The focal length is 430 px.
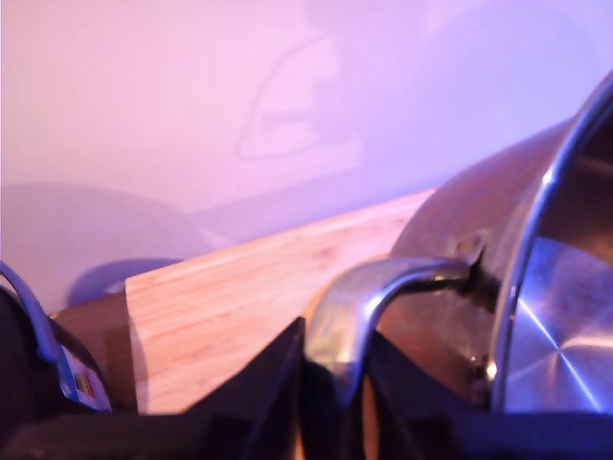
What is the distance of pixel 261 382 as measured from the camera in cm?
9.1

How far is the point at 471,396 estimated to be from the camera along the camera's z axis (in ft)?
0.318

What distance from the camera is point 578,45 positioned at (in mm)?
456

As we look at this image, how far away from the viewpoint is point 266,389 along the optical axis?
8.8cm

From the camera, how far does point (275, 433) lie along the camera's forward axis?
0.090 m

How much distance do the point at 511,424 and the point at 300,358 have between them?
0.059 m

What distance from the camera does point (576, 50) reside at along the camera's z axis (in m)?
0.459

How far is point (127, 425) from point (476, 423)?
0.148 ft

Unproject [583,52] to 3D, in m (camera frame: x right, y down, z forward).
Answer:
(0.285, -0.200, 0.465)

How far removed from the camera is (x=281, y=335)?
117mm

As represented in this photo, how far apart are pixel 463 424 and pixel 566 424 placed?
1.3cm

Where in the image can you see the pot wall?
(536,287)

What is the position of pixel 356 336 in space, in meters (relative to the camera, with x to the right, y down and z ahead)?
(0.009, 0.022, 0.097)

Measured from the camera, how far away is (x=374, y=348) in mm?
106

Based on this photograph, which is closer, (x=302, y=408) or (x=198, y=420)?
(x=198, y=420)

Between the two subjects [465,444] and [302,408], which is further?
[302,408]

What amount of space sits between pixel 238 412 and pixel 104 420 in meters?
0.026
